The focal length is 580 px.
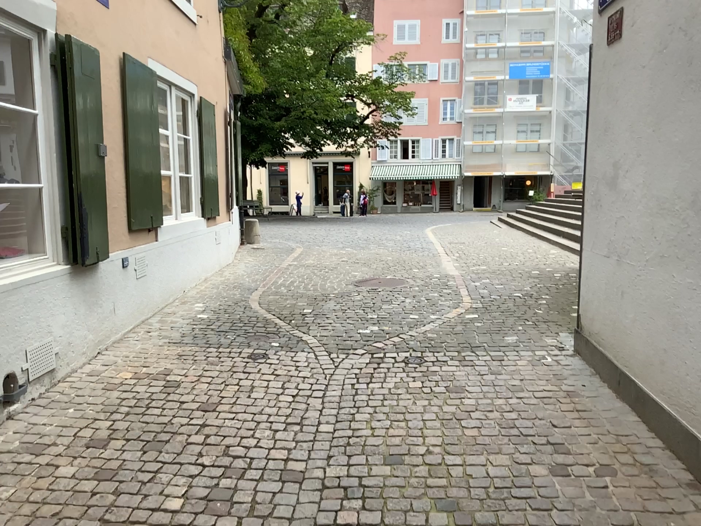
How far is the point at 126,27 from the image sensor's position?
4.96 m

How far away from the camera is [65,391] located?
3.72m

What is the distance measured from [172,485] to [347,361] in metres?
2.00

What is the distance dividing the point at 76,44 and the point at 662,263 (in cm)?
382

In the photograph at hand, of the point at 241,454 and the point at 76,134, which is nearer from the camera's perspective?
the point at 241,454

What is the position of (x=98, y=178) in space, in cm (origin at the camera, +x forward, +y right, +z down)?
(413, -174, -60)

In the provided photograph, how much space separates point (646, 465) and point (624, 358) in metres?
0.86

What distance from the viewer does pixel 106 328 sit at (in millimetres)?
4387

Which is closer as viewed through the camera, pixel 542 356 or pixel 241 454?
pixel 241 454

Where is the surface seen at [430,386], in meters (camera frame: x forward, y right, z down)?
(3.92, 0.57, 0.83)

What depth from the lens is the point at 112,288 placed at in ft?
14.8

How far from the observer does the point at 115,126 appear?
463 cm

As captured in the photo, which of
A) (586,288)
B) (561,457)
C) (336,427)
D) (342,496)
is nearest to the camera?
(342,496)

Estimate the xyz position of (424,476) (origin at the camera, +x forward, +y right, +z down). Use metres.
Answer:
(2.73, 0.37, 1.00)

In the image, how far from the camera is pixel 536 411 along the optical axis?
343 centimetres

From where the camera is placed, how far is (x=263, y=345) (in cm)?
483

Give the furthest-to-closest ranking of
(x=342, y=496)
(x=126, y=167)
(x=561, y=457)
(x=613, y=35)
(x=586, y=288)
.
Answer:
(x=126, y=167), (x=586, y=288), (x=613, y=35), (x=561, y=457), (x=342, y=496)

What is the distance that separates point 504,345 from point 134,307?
307 centimetres

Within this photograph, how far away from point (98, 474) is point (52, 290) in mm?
1456

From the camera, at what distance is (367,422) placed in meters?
3.39

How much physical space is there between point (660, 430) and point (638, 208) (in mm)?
1223

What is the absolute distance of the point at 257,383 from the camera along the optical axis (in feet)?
13.1

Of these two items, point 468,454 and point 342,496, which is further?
point 468,454
